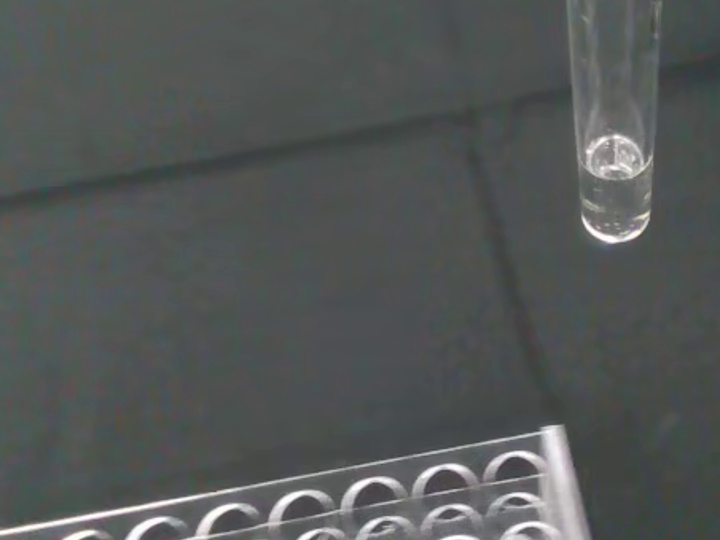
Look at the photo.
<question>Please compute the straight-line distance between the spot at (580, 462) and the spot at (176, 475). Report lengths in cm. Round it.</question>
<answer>Approximately 17 centimetres.</answer>
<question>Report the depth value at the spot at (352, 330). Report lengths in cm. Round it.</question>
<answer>About 44 centimetres.</answer>
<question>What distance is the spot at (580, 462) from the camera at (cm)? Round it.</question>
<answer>Somewhere near 38 centimetres.</answer>
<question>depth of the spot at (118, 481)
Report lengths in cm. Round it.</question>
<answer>I'd say 41 centimetres.</answer>
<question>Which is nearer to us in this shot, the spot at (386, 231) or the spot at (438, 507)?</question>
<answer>The spot at (438, 507) is the nearer one.</answer>
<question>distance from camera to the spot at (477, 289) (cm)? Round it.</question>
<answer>44 centimetres or so.</answer>
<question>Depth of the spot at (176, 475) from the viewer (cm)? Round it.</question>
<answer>41 centimetres from the camera.</answer>
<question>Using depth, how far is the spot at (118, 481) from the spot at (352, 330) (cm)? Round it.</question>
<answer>~12 centimetres</answer>
